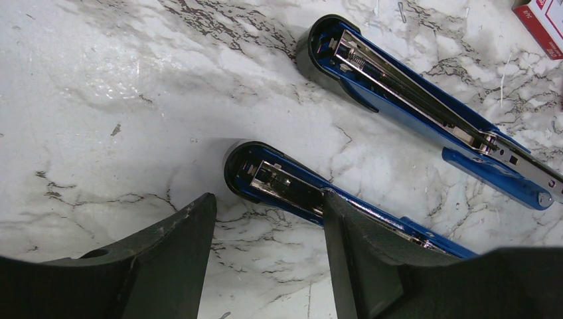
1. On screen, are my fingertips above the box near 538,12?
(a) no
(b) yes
a
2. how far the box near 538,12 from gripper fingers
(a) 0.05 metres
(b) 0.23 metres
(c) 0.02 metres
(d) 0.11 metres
b
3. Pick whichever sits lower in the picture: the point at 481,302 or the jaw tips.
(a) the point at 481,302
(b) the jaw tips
a
